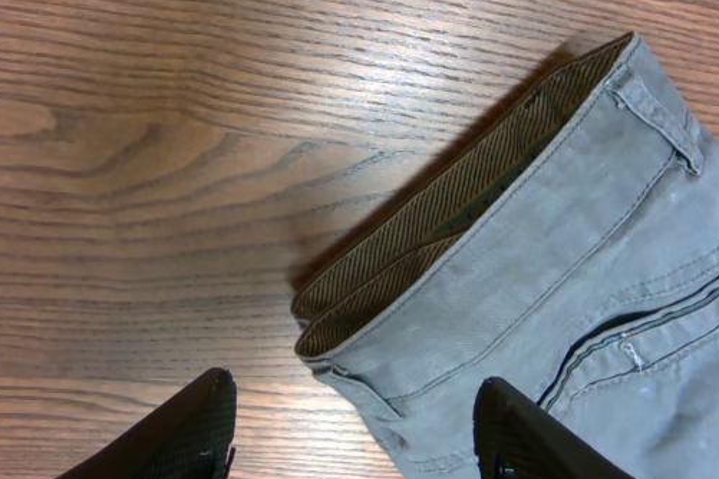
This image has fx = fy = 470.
Q1. How far apart are the fingertips and the grey cloth at x=591, y=271? (in cm) Roughly is fine. Digits only.
A1. 16

Q2. How far apart are the fingertips and the stitched back pocket at x=642, y=339? (in cm) Roughly is fine. Digits only.
A2. 20

